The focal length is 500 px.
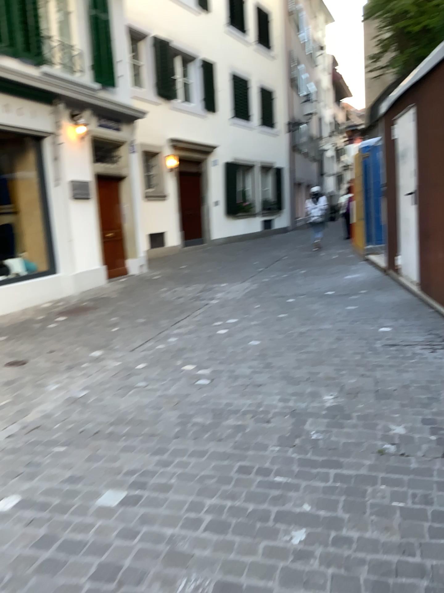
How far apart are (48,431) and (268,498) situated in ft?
5.03

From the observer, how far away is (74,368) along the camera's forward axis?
420 cm

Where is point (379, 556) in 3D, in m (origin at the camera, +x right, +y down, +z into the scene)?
(0.55, 0.93, 1.73)

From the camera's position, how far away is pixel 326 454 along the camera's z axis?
8.02ft

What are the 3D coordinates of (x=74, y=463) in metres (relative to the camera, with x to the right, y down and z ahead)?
(-0.77, 0.90, 2.58)

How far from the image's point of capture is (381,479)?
2.18 meters

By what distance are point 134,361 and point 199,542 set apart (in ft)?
8.30

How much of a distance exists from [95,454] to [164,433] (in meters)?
0.40

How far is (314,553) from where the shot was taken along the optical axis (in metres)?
1.76

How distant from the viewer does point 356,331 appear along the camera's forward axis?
15.0ft

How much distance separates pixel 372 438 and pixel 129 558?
4.46ft

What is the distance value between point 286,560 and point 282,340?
2854 mm

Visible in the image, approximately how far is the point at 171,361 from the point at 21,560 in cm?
241

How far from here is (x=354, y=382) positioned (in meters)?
3.37

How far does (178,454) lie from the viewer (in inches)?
102

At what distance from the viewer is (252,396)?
3293 mm

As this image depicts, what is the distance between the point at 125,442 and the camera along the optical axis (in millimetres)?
2771

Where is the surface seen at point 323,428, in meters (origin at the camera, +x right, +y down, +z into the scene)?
(0.56, 0.76, 2.72)
